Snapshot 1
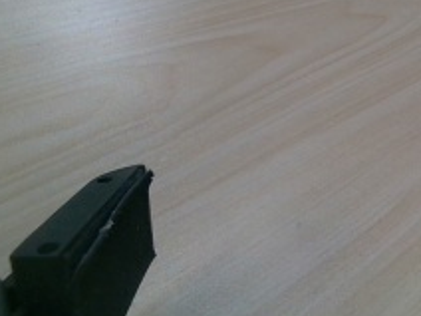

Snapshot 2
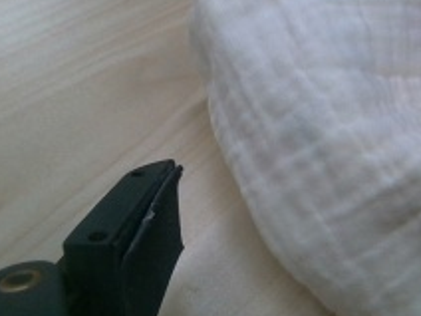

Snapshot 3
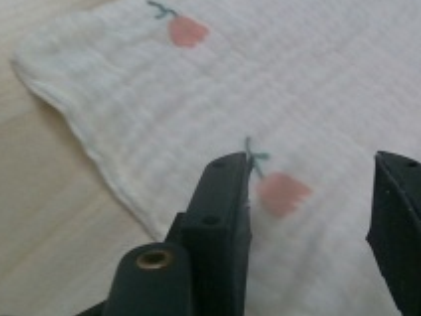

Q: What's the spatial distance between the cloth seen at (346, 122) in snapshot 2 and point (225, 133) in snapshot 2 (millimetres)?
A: approximately 39 mm
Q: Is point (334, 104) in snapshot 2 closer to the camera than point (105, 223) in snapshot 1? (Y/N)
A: N
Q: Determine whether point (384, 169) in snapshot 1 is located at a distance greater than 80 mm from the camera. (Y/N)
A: Y
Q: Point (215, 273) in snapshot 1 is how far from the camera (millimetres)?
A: approximately 142 mm
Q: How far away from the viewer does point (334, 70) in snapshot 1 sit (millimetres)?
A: approximately 211 mm
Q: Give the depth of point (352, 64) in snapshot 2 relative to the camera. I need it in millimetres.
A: approximately 113 mm
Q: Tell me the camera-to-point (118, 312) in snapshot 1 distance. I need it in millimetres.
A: approximately 83 mm
